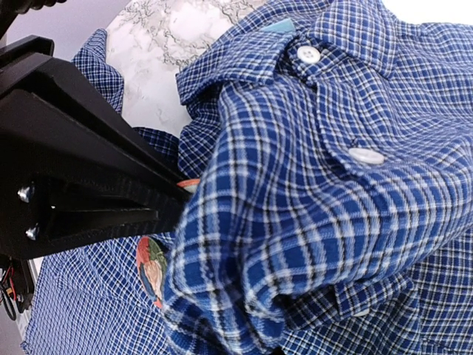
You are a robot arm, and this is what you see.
I'd like to know the vertical offset, gripper frame, from my fingers' line to the garment at pixel (301, 237). [mm]
up: 51

The garment at pixel (301, 237): left or right of the hand?
right

Quick one: lateral offset from the jaws to the white button at pixel (307, 53), in mm?
right: 40

depth of the white button at pixel (307, 53)
[mm]
119

Measure how far the white button at pixel (307, 53) sits above or below the gripper's centerline in the wrist view. [mm]
up: 93

